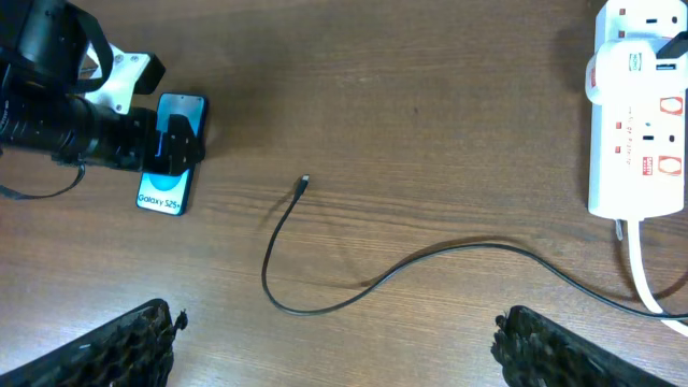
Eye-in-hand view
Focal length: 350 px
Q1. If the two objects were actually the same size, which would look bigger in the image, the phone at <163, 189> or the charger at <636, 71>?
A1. the charger

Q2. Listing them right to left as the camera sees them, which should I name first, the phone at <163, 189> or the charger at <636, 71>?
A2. the charger

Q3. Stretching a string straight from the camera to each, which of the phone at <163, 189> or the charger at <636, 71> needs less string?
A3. the charger

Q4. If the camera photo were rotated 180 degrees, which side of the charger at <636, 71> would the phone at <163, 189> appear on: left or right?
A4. right

